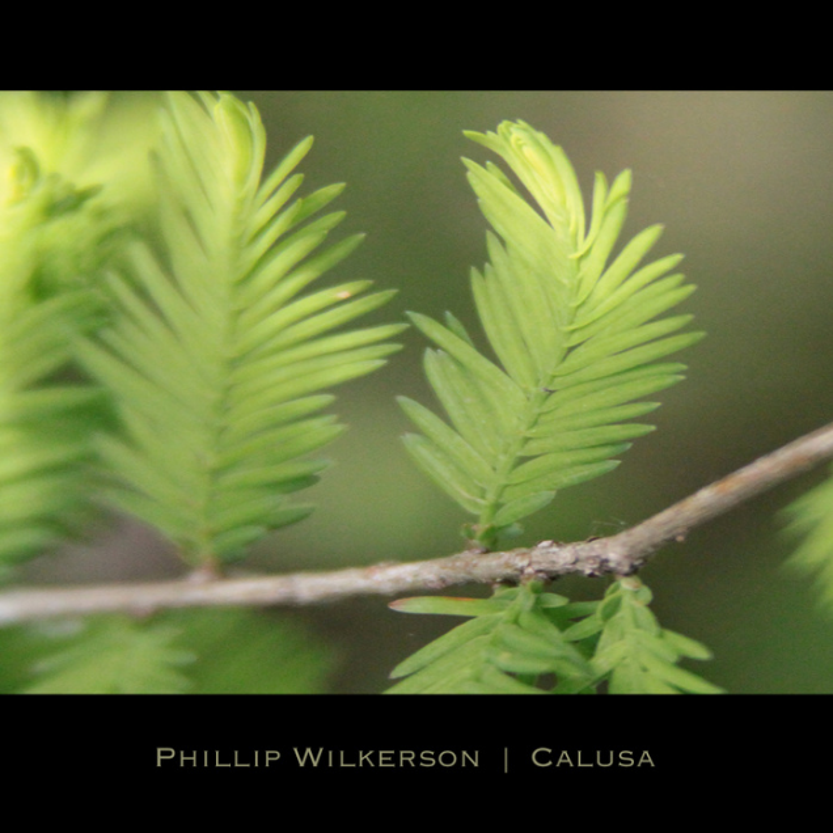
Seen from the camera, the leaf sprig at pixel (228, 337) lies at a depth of 11 cm.
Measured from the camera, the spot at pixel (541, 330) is 11 cm away.
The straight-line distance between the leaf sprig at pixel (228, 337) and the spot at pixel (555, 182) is 4 cm.
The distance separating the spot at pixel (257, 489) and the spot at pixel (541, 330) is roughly 3 cm.
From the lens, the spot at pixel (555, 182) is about 10 cm away.
